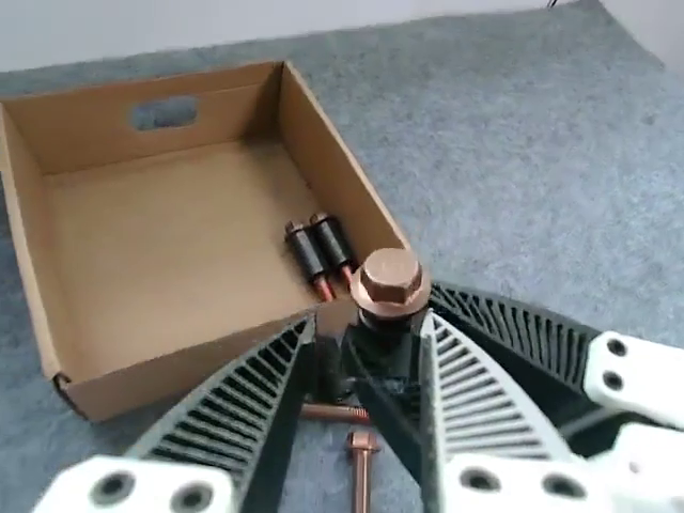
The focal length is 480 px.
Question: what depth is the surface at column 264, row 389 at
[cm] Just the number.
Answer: 10.3

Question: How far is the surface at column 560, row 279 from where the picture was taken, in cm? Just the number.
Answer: 36.5

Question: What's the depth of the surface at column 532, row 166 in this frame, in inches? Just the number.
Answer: 17.3

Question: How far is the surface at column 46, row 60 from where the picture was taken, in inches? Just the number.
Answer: 16.1

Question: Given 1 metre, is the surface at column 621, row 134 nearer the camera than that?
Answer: yes

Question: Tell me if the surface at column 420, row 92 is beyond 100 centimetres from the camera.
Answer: no

